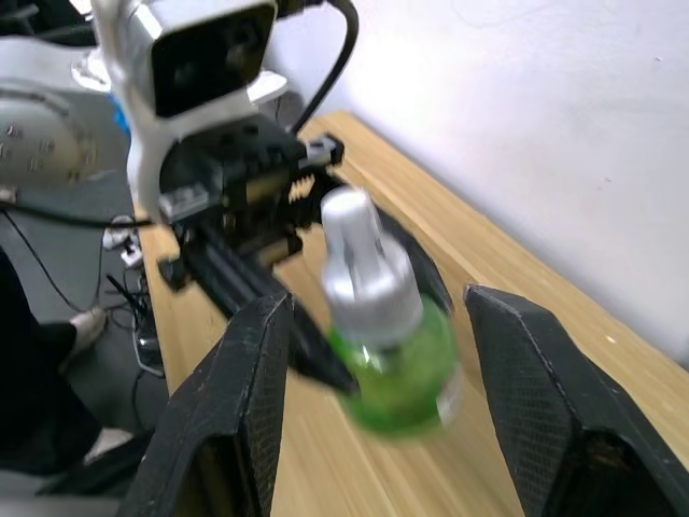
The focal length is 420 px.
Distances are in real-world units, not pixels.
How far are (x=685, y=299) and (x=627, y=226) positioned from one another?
55mm

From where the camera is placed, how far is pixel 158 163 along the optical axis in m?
0.164

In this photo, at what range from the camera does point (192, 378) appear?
6.9cm

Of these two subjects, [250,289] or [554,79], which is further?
[554,79]

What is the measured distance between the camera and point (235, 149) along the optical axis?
0.521 feet

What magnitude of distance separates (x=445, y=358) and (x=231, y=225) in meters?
0.090

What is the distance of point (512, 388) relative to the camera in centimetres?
7.6

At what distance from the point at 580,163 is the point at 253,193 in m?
0.240

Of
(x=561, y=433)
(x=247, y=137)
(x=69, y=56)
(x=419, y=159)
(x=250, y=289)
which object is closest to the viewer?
(x=561, y=433)

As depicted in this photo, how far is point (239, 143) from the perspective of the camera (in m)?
0.162

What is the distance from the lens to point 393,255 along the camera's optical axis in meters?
0.114

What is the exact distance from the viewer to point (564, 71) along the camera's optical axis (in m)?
0.270

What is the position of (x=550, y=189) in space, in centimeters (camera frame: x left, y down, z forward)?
(-15.9, -5.2, 32.3)

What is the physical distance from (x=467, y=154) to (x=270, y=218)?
0.293 metres

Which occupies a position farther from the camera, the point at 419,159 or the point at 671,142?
the point at 419,159

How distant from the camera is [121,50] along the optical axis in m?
0.131

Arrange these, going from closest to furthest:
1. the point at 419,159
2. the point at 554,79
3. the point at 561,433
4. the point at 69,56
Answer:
the point at 561,433
the point at 69,56
the point at 554,79
the point at 419,159

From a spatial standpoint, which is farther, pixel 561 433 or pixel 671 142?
pixel 671 142

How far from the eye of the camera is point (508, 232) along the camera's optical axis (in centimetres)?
38.9

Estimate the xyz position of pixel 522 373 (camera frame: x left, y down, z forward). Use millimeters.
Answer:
(-31, 20, 72)

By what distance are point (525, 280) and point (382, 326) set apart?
0.232 metres

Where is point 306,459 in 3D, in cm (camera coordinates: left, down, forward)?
(2.2, 11.4, 23.6)
